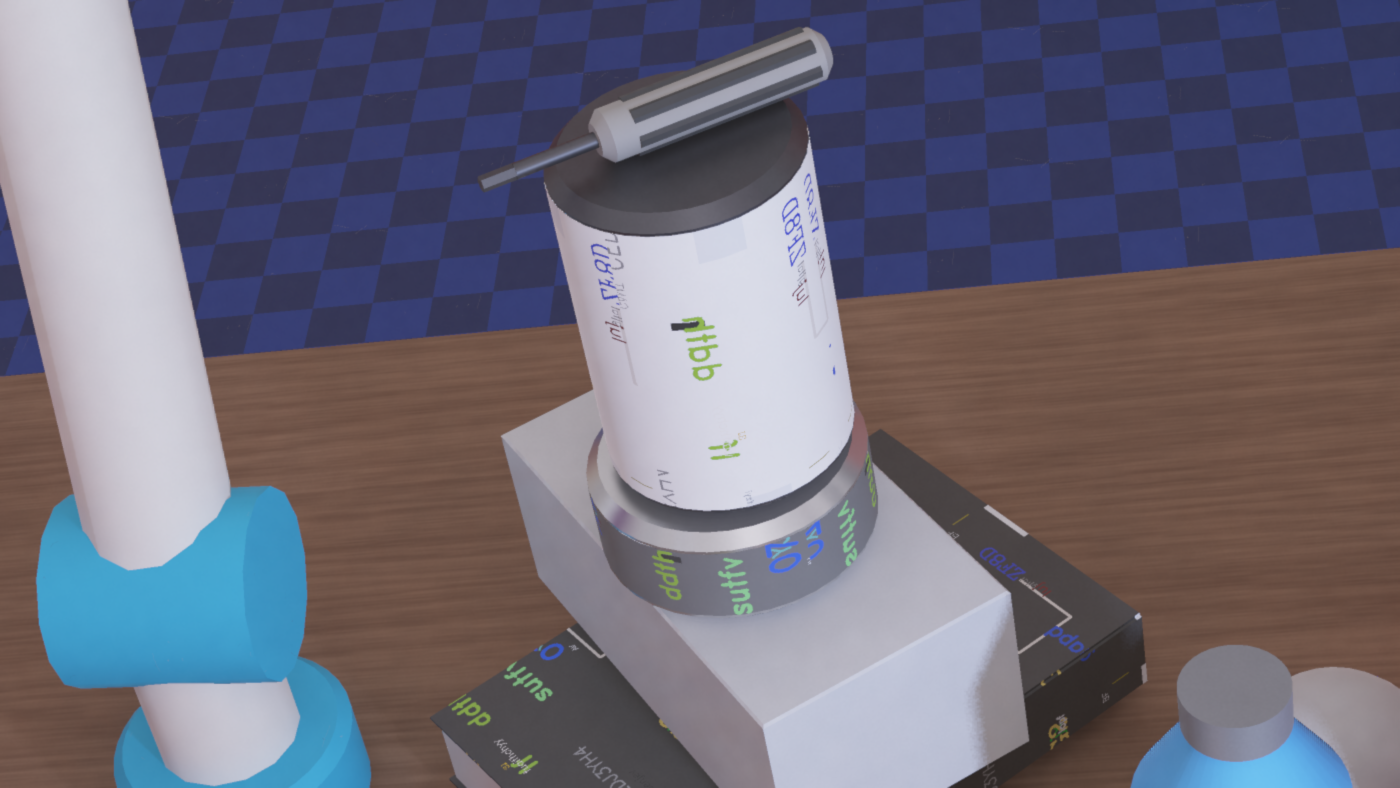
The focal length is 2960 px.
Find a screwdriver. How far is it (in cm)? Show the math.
Position in the image: (689, 102)
Edges: (479, 185), (829, 47)
Apparent size = √((829 - 479)² + (185 - 47)²) = 376 px
Real size ≈ 10.4 cm
Depth = focal length × real size / apparent size = 2960 × 10.4 / 376 = 81.9 cm
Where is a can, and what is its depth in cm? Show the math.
Position in the image: (707, 308)
Edges: (583, 347), (833, 288)
Apparent size = √((833 - 583)² + (347 - 288)²) = 257 px
Real size ≈ 7.2 cm
Depth = focal length × real size / apparent size = 2960 × 7.2 / 257 = 82.9 cm
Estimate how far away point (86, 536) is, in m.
0.910
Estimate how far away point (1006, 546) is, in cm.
97.3
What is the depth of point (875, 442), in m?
1.023
